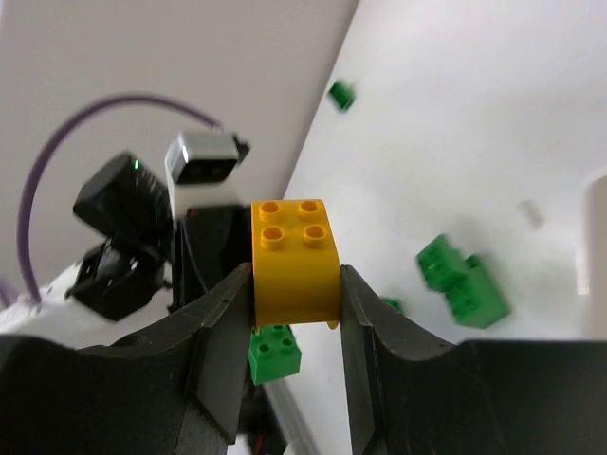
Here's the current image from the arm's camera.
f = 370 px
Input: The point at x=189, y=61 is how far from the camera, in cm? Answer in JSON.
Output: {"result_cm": 67.9}
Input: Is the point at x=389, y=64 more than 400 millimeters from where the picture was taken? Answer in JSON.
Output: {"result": true}
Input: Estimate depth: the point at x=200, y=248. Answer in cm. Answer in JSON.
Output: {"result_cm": 26.0}
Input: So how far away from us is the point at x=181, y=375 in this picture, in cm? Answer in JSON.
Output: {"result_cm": 6.4}
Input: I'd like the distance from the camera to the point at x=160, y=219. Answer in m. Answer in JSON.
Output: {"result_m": 0.319}
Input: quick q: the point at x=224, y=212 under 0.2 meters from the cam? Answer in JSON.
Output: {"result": false}
